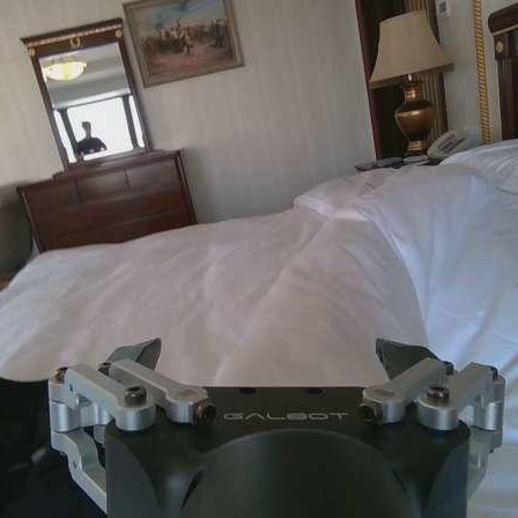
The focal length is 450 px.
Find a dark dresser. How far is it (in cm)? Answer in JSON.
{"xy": [123, 199], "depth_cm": 317.8}
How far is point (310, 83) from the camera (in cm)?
357.4
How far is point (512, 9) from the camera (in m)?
1.763
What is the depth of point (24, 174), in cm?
353.3
